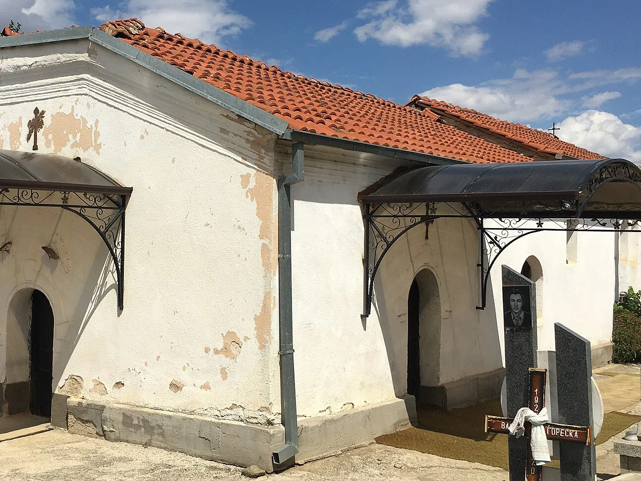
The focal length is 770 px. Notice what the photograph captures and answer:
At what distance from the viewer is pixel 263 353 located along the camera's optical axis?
859 cm

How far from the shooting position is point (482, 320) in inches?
503

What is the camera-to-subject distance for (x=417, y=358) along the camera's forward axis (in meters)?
11.9

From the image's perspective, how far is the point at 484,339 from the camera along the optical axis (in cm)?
1283

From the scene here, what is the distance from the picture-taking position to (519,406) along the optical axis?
18.1 ft

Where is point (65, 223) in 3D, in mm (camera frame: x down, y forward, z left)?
(-224, 10195, 3459)

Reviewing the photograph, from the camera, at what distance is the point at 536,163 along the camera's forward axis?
940 cm

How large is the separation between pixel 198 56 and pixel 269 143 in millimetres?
3390

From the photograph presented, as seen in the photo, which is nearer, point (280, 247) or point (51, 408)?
point (280, 247)

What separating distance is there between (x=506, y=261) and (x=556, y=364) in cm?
843

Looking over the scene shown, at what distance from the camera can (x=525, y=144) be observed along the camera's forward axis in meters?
16.1

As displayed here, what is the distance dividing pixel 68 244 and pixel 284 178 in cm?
343

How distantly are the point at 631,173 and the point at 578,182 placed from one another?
4.39ft

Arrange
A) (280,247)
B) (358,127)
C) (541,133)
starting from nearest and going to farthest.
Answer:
1. (280,247)
2. (358,127)
3. (541,133)

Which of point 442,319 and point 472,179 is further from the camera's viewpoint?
point 442,319

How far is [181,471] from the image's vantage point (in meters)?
8.44

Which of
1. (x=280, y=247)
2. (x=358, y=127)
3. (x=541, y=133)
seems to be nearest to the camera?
(x=280, y=247)

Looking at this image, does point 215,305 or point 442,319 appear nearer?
point 215,305

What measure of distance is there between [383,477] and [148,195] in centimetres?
432

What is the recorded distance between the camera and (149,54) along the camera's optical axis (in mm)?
9307

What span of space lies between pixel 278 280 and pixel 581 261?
33.6 ft

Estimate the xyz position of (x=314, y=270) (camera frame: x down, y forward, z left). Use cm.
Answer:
(36, 912, 8)

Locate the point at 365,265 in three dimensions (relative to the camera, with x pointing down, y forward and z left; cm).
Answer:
(31, 984, -55)
